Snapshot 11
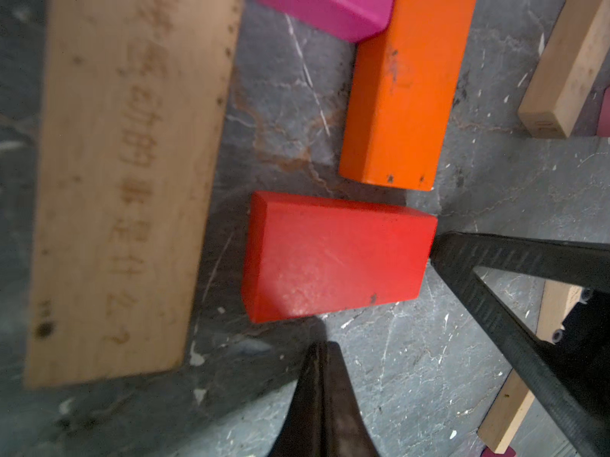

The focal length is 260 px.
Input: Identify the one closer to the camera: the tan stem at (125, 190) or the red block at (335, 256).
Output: The tan stem
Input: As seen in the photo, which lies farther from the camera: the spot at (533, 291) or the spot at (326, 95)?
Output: The spot at (533, 291)
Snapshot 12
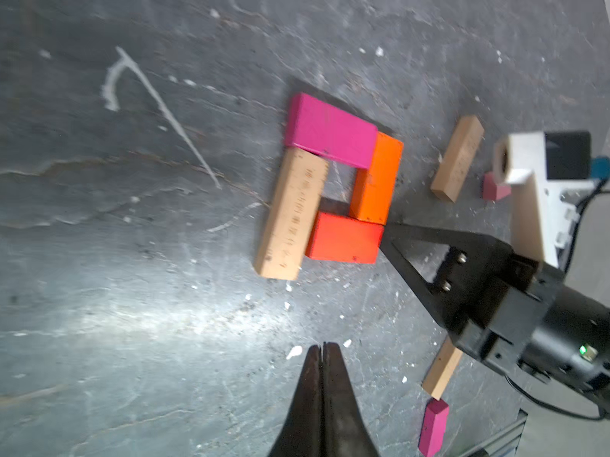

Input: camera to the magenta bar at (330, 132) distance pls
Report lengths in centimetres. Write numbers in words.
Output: Fifteen centimetres
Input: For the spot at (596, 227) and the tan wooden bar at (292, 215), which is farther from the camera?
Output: The spot at (596, 227)
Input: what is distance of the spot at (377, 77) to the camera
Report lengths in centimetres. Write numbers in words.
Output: Eighteen centimetres
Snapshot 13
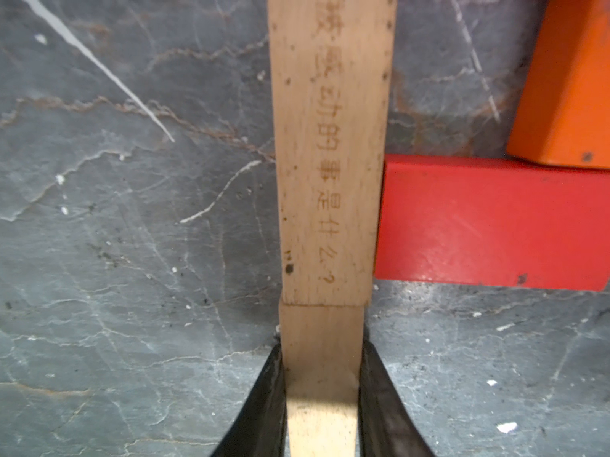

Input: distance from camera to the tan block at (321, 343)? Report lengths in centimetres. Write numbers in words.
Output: Eight centimetres
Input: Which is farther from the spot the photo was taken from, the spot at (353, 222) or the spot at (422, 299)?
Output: The spot at (422, 299)
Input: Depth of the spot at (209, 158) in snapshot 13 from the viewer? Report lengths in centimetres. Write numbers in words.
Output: Seven centimetres
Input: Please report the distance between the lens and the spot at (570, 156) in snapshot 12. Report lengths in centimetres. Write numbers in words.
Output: Fifteen centimetres
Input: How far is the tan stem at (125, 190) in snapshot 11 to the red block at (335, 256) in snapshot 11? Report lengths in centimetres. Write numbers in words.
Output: Five centimetres
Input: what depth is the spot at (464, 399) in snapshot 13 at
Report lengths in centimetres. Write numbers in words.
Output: Ten centimetres
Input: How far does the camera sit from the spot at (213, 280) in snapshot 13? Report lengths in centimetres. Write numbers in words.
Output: Nine centimetres
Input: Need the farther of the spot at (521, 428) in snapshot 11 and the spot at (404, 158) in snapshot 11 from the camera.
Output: The spot at (521, 428) in snapshot 11
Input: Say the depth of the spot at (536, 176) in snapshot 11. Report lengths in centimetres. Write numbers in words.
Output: Thirteen centimetres
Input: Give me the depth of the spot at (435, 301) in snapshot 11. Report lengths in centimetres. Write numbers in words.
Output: Twelve centimetres
